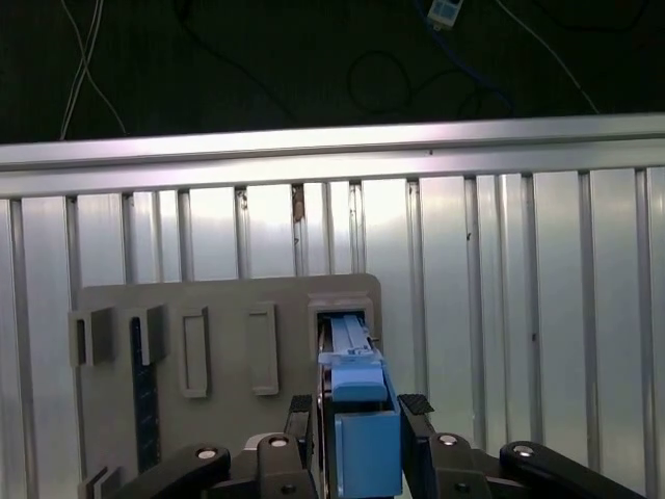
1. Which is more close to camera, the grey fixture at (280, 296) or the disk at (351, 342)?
the disk
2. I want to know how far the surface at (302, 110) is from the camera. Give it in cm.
~111.6 cm
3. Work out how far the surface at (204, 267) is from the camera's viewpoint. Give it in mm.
~286 mm
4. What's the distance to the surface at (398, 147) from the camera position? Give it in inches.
~11.2 in
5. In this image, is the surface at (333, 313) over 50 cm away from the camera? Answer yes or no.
no
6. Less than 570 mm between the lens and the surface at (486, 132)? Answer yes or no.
yes
